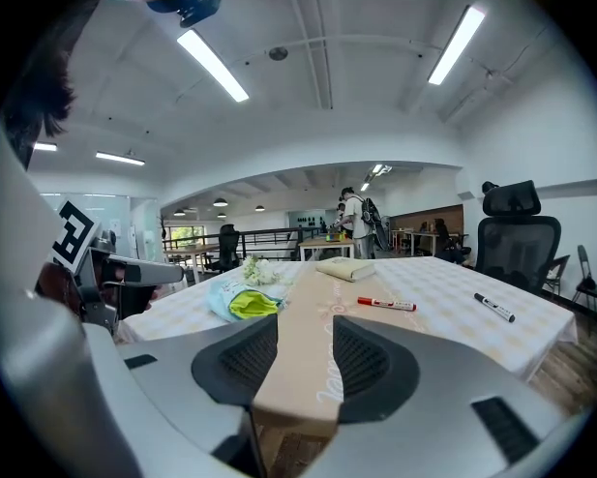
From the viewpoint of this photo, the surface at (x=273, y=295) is 0.4 meters away.
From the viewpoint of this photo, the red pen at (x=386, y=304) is 0.3 meters away.
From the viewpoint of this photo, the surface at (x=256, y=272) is 0.5 meters away.
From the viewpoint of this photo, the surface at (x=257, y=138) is 3.0 meters away.
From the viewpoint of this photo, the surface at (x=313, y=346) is 0.2 meters away.
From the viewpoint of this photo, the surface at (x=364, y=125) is 2.4 meters away.
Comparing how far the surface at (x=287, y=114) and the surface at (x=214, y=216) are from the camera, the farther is the surface at (x=214, y=216).
